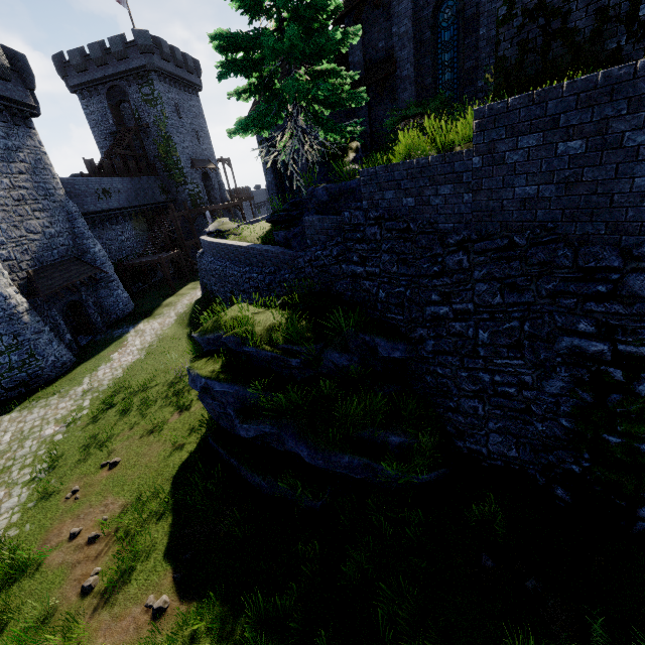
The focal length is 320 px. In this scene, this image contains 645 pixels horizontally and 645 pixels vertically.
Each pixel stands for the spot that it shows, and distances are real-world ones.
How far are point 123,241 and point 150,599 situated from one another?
31.1 meters

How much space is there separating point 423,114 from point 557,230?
8.35 m

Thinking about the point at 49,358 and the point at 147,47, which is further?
the point at 147,47

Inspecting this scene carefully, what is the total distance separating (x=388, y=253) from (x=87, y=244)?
78.7 feet

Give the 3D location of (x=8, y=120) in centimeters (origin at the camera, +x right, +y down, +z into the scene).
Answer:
(-1821, -1172, 1870)

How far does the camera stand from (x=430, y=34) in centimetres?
1255

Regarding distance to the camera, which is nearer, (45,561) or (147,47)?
(45,561)

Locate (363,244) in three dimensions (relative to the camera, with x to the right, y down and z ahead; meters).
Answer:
(1.09, -2.09, 8.62)

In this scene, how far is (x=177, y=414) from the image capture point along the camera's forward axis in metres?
12.4

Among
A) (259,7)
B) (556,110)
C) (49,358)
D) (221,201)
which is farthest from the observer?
(221,201)

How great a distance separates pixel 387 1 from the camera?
13.5 m

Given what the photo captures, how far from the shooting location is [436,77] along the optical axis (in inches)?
515

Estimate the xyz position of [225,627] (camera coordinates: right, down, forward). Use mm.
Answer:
(-1818, 5698, 6027)

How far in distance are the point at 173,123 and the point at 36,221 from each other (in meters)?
24.0

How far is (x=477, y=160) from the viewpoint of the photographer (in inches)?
225

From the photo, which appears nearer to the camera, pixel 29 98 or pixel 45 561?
pixel 45 561

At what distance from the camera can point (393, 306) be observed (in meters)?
8.24

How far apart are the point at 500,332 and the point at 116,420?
13.7 meters

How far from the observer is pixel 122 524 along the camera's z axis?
8.39 m

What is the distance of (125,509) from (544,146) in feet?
40.5

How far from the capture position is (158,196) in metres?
35.9

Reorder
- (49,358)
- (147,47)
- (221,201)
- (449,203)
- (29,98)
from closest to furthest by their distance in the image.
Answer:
(449,203)
(49,358)
(29,98)
(147,47)
(221,201)

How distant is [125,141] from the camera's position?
33.8 metres
